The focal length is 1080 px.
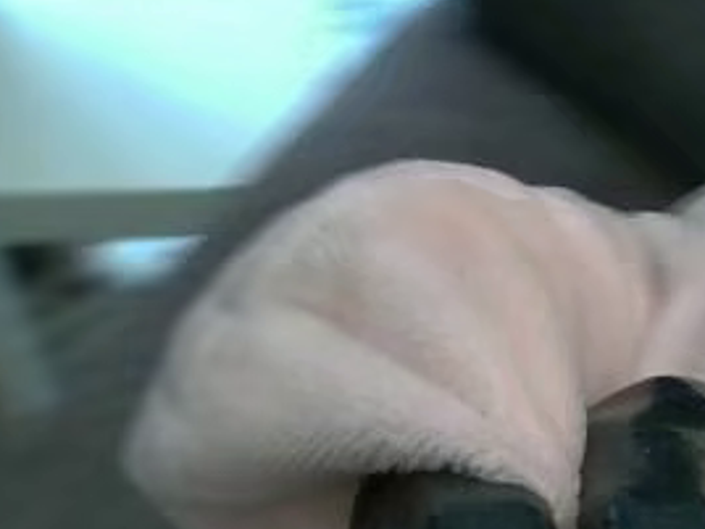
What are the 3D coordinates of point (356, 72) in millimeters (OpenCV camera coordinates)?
(2, -96, 558)

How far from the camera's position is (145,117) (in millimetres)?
886

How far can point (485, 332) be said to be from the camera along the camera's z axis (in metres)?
0.089

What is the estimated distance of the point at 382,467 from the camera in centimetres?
8.0

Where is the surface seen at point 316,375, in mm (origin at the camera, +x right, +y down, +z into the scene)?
(-3, 9, 87)

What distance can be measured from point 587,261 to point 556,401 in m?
0.031

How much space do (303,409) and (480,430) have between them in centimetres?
1.6

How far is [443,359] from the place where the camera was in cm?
8.5

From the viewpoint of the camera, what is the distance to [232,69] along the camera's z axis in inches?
36.42

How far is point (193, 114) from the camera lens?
0.883 metres

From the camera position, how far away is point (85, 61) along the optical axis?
0.944m

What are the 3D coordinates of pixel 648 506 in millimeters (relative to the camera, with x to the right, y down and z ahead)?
(20, 16, 68)

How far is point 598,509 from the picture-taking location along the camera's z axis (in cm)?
7.0

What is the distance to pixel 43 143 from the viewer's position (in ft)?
2.873
